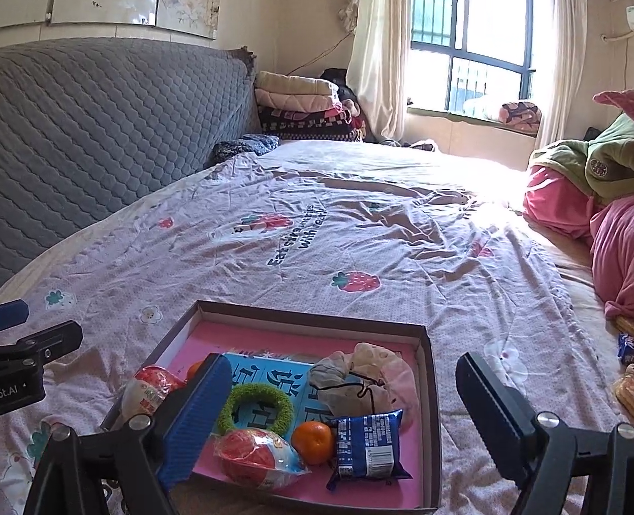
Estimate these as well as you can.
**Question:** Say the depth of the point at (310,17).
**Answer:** 2.183 metres.

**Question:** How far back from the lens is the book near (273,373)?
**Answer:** 0.329 metres.

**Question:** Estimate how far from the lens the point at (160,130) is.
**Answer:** 0.982 metres.

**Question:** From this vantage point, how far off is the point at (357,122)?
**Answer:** 2.135 metres.

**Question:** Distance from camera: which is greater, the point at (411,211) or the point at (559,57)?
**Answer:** The point at (559,57).

